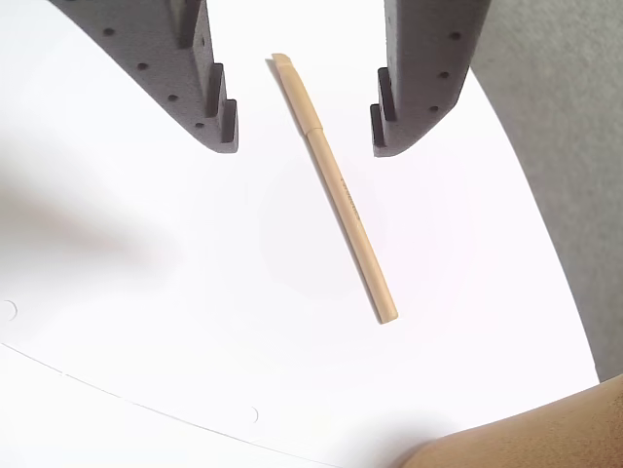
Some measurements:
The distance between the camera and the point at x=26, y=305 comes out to 16.1cm.
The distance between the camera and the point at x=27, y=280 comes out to 16.4cm.
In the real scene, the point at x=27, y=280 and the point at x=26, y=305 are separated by 1.7cm, point to point.
